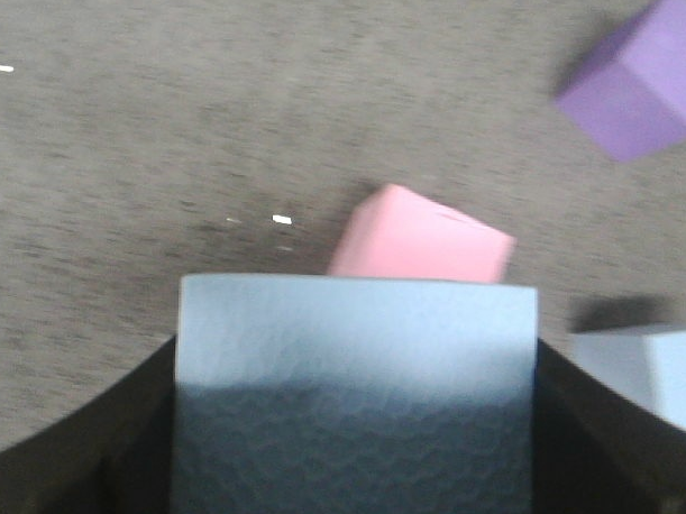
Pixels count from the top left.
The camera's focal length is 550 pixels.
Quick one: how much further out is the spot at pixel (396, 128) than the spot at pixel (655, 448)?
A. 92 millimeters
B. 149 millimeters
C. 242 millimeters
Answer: C.
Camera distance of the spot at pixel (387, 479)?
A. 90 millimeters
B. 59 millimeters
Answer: A.
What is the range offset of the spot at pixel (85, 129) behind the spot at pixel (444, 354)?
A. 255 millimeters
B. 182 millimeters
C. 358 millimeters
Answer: B.
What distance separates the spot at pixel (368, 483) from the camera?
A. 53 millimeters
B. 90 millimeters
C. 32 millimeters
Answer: B.
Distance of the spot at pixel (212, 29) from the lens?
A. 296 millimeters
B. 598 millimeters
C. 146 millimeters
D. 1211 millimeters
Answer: A.
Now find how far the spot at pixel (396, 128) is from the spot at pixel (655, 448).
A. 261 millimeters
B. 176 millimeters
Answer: A.
